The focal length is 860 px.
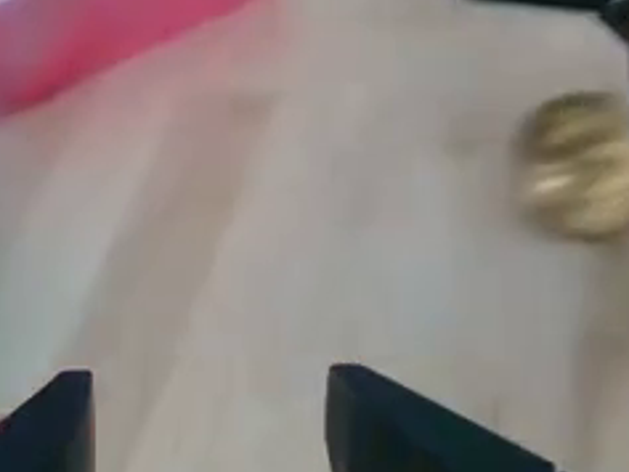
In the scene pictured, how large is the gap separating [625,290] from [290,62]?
175mm

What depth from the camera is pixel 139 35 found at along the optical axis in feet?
1.37

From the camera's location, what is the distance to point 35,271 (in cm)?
36.3

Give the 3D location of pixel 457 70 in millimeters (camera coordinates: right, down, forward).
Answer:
(58, -71, 391)

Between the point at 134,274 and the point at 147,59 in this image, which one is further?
the point at 147,59

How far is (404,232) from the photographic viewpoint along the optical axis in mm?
349

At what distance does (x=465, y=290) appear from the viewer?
331 mm

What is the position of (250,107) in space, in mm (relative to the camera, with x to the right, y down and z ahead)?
(-30, -59, 397)

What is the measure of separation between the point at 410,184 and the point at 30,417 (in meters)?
0.29

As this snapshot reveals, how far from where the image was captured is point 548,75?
382 mm

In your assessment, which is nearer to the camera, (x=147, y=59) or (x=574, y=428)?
(x=574, y=428)

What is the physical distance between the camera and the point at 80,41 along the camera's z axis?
0.40 metres

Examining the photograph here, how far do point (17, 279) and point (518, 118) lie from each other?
22.0 centimetres

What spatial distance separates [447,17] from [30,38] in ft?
0.62

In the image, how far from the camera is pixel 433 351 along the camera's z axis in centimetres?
31.9

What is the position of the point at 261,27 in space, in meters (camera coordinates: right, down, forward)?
(-0.027, -0.102, 0.425)

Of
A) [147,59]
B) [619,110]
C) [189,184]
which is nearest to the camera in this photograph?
[619,110]

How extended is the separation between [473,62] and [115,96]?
0.542 feet

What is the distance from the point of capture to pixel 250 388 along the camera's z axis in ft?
1.04

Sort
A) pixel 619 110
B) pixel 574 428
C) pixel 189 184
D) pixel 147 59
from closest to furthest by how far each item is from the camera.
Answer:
pixel 574 428
pixel 619 110
pixel 189 184
pixel 147 59

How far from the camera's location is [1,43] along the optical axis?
38.2 cm

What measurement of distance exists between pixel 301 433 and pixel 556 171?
13.0 cm
